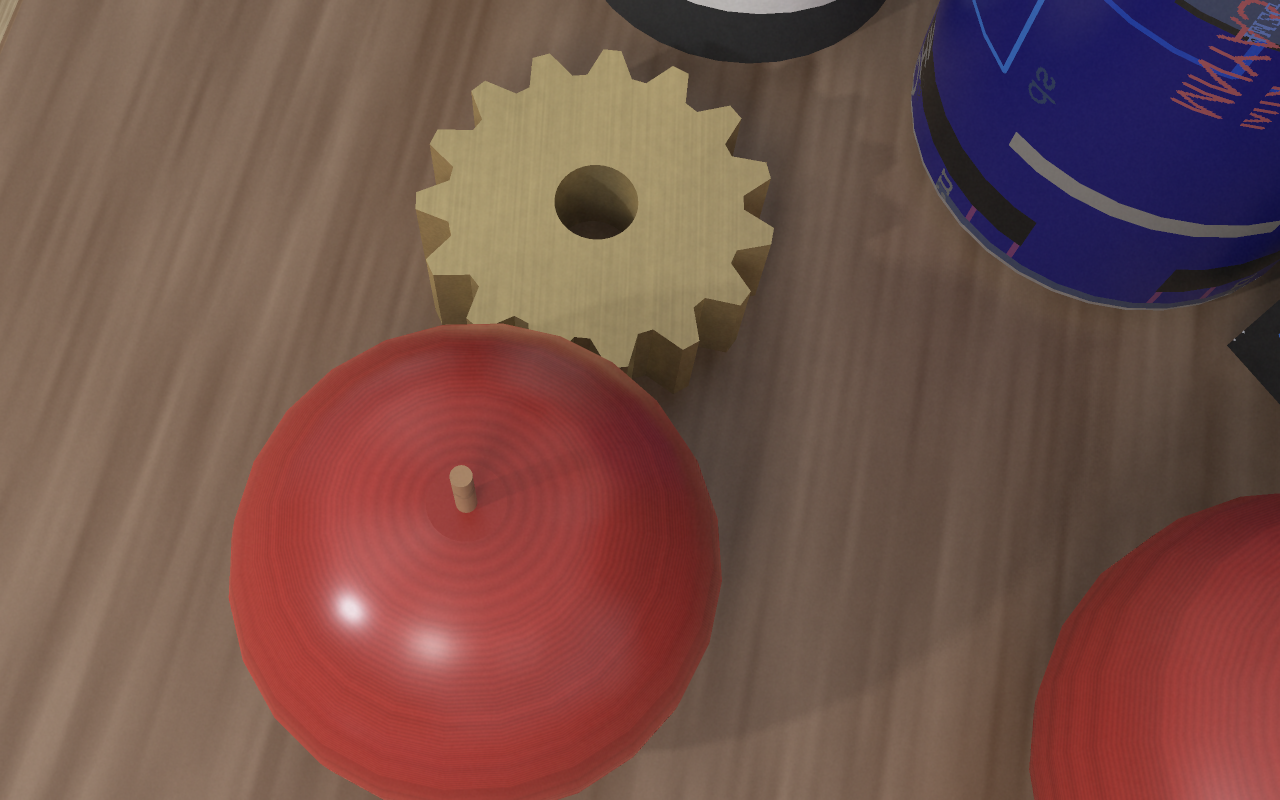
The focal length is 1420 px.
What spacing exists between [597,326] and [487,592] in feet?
0.214

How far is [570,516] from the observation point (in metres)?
0.166

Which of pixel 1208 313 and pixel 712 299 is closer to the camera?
pixel 712 299

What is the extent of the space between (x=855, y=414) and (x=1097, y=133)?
0.197 ft

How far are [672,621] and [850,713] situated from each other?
0.187 ft

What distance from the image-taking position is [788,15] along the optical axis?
24.5cm

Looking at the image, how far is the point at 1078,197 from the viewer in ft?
0.706

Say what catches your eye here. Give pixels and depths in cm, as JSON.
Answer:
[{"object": "gear", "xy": [612, 179], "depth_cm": 23.0}]

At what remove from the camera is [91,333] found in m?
0.233

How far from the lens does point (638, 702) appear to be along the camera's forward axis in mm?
173

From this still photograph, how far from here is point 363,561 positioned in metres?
0.163

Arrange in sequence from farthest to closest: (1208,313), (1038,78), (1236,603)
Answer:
(1208,313) → (1038,78) → (1236,603)

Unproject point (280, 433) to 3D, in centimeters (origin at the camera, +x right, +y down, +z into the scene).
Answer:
(-4.6, 0.4, 18.0)

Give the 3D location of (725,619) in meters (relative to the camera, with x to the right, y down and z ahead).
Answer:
(0.013, 0.034, 0.222)

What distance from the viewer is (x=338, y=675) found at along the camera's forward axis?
0.165 metres

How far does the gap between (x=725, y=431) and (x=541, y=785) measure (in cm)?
7.7

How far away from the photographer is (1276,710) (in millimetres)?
158
